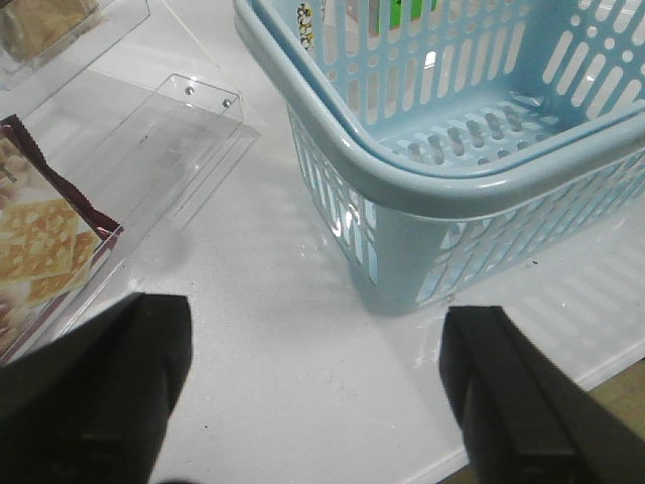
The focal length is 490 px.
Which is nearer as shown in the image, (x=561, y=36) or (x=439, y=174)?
(x=439, y=174)

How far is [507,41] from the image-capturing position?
1.496ft

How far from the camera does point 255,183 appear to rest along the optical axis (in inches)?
17.72

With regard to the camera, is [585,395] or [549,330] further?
[549,330]

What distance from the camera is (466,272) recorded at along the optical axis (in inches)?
13.47

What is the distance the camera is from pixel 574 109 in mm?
458

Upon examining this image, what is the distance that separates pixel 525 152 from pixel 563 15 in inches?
11.50

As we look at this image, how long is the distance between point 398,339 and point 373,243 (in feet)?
0.297

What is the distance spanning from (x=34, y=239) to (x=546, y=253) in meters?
0.378

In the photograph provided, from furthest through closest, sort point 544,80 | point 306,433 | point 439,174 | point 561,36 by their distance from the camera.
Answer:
point 544,80, point 561,36, point 306,433, point 439,174

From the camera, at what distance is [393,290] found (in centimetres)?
33.7

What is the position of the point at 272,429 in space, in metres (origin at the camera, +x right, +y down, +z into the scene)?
(-0.033, 0.137, 0.325)

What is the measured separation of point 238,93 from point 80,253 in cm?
24.1

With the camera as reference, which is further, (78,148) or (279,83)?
(78,148)

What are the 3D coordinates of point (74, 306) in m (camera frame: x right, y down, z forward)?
(-0.188, 0.065, 0.376)

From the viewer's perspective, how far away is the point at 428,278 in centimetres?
31.7

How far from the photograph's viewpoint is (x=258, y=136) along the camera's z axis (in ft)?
1.593

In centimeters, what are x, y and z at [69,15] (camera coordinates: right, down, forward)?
(-19.7, -15.8, 38.6)

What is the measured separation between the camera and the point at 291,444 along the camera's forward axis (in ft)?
1.046

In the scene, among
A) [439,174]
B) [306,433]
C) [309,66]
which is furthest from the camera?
[306,433]

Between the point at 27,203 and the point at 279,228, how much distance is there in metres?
0.183

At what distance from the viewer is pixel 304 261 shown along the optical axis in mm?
399

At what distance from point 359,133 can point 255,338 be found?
0.200m
